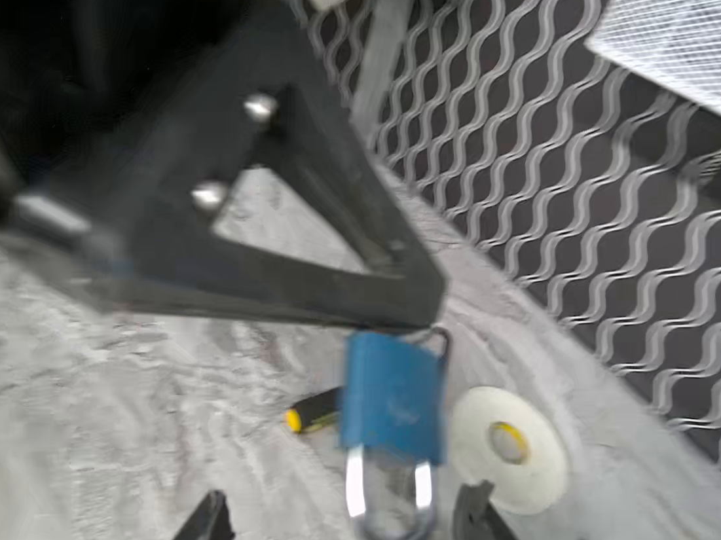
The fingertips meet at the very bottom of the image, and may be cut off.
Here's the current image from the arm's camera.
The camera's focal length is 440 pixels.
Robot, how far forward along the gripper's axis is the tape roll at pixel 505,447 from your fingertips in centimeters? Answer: 24.9
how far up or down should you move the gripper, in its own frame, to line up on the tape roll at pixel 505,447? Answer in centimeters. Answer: 26.1 down
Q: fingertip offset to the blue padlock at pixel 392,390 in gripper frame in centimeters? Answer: 1.2 right, 2.0 up, 1.3 forward
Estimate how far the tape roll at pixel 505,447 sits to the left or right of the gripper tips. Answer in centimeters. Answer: 16.6 right
